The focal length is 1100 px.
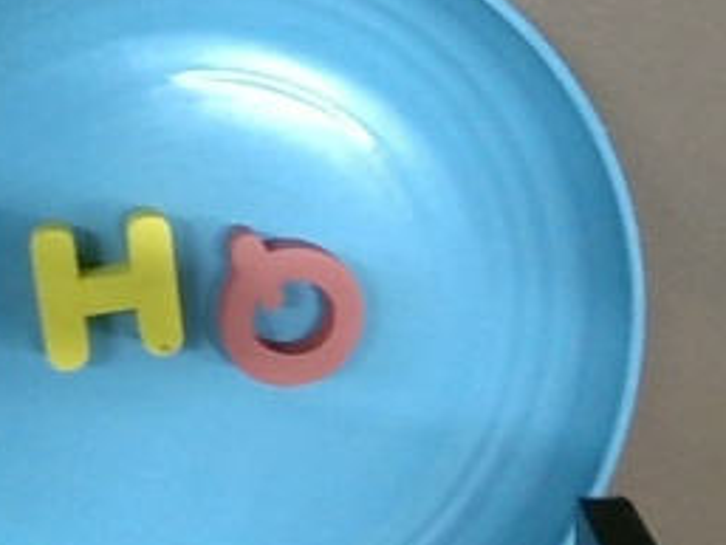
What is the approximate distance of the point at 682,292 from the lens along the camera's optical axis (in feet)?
0.934

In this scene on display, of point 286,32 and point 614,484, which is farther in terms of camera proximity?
point 614,484

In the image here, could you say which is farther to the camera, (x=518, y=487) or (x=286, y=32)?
(x=518, y=487)

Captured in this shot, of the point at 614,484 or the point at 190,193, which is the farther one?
the point at 614,484

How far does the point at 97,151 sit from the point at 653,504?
174 millimetres

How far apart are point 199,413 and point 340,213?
5.6 centimetres

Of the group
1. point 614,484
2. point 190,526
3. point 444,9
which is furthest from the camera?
point 614,484

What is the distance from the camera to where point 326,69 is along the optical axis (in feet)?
0.779

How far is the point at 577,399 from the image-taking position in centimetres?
26.5

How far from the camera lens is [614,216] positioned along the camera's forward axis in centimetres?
24.5

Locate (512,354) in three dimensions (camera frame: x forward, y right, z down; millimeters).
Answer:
(268, 36, 19)

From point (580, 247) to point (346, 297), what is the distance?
0.055m

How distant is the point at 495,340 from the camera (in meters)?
0.267

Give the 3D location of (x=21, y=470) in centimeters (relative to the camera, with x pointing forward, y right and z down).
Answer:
(24.8, -7.6, 4.3)

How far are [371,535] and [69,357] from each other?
8.7 centimetres

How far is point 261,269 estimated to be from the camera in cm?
24.1

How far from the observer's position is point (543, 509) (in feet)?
0.884

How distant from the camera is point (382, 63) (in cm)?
23.9

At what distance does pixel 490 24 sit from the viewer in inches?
8.92

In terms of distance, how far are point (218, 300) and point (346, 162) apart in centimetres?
4.2

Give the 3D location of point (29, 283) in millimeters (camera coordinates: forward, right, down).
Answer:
(235, -72, 2)

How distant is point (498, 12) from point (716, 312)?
111 mm

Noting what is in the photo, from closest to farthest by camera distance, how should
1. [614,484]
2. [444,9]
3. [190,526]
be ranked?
[444,9] → [190,526] → [614,484]
